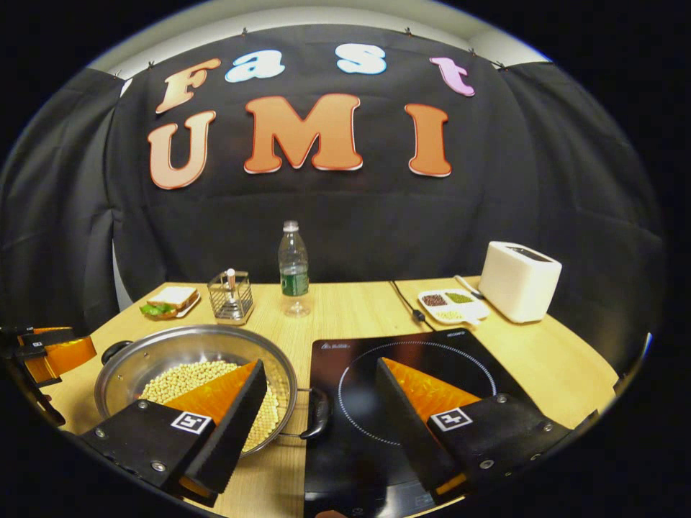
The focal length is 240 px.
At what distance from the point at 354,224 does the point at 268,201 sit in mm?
290

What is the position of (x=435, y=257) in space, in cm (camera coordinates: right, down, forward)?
(33.8, -0.9, 80.5)

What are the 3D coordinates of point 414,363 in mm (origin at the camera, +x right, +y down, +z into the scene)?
(103, 165, 282)

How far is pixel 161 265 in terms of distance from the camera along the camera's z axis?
65.7cm

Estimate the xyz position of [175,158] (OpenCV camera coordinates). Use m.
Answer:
(-0.571, -0.409, 0.555)

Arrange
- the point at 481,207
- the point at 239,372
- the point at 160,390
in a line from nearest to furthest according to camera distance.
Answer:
the point at 239,372 → the point at 160,390 → the point at 481,207

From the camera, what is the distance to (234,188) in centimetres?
63.8

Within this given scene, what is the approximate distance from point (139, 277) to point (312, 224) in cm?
66.3

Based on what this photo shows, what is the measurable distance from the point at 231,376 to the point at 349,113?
32.02 inches

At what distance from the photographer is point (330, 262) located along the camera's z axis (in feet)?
2.497

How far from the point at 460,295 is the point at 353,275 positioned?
14.41 inches

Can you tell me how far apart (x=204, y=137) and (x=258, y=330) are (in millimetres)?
714

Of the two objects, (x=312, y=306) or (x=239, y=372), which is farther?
(x=312, y=306)

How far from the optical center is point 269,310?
0.530 metres

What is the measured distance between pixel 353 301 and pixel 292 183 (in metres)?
0.441

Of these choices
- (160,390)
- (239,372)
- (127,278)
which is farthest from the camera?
(127,278)

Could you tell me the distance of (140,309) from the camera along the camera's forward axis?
0.392 m

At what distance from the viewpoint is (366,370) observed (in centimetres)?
27.2

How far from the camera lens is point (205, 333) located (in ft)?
0.944

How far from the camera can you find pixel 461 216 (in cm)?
77.2

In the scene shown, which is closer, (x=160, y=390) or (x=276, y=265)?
(x=160, y=390)

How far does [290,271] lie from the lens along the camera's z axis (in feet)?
1.531
